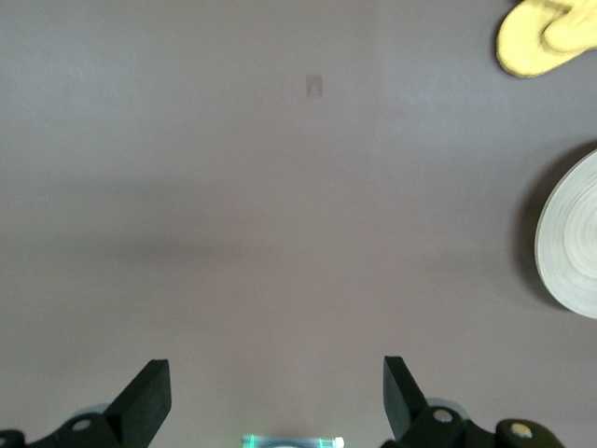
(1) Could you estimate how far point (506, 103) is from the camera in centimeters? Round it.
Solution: 54 centimeters
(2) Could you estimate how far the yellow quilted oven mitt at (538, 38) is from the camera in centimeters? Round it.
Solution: 51 centimeters
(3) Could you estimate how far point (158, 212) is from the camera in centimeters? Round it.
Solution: 58 centimeters
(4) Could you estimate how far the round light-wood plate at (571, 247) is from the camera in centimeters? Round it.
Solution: 58 centimeters
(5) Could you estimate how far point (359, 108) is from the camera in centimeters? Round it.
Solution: 54 centimeters
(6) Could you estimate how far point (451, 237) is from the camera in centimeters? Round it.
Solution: 59 centimeters
